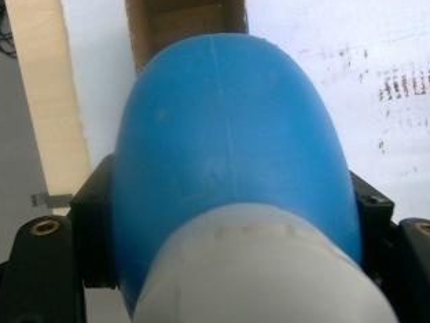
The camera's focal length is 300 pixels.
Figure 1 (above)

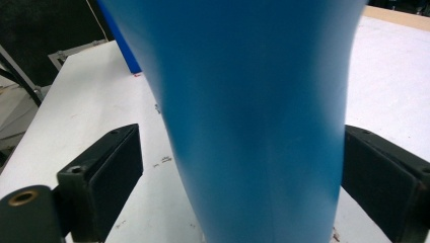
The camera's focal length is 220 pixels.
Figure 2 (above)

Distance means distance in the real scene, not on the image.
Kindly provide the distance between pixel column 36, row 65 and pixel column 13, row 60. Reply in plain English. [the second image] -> Just about 14.5 centimeters.
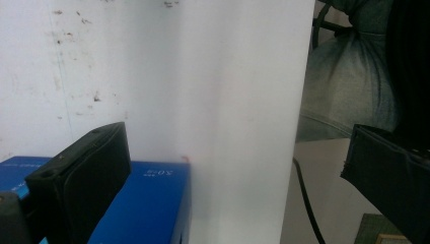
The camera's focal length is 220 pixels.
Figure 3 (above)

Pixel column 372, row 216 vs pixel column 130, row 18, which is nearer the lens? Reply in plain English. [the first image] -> Pixel column 372, row 216 is nearer the lens.
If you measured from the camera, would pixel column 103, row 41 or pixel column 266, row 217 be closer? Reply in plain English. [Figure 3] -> The closer one is pixel column 103, row 41.
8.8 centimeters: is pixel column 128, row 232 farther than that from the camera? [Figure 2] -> yes
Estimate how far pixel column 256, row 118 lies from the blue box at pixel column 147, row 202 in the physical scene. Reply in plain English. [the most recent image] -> Looks like 15.9 centimeters.
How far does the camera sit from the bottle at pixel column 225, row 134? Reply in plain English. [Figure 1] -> Somewhere near 8.1 centimeters.
